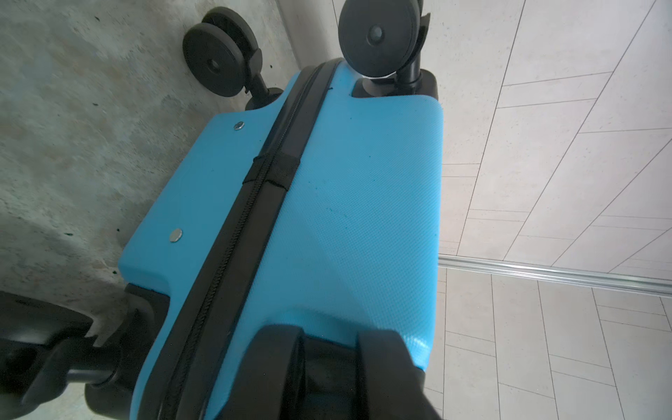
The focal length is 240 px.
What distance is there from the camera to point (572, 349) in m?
0.67

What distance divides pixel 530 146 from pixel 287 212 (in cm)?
55.4

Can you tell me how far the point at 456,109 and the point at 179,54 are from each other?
0.46 meters

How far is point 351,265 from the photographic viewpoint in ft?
0.38

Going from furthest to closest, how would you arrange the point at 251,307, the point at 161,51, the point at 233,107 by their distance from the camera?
the point at 233,107, the point at 161,51, the point at 251,307

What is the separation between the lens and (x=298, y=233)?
5.20 inches

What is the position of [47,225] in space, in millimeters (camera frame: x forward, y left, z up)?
(150, 178, -2)

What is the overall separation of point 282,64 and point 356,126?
265 mm

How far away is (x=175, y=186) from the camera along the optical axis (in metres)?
0.19

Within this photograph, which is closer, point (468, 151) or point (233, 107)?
point (233, 107)

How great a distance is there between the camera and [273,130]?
183 mm

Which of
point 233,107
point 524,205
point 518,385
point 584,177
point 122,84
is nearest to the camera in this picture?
point 122,84

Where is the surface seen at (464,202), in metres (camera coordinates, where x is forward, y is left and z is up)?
(0.630, -0.372, 0.044)

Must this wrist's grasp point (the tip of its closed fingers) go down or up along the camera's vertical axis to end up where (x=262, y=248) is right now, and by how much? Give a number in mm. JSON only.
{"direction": "up", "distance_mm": 37}

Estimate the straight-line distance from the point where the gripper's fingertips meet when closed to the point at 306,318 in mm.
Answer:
16

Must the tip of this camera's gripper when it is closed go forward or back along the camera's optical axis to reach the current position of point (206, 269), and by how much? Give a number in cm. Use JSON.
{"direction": "forward", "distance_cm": 3.0}

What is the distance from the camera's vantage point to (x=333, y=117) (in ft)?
0.60

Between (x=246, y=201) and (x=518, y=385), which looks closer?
(x=246, y=201)

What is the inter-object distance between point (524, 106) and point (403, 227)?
0.47 m

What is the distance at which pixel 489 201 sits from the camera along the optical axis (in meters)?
0.60

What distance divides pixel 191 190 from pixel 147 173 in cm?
5.9

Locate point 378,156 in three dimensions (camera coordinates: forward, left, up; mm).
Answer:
(153, -34, 39)

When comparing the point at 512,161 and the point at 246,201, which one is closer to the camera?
the point at 246,201

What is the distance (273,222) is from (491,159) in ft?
1.83

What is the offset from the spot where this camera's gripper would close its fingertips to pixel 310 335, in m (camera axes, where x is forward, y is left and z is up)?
(0.005, 0.006, 0.006)

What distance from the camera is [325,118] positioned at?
18.3cm

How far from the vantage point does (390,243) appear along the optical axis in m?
0.12
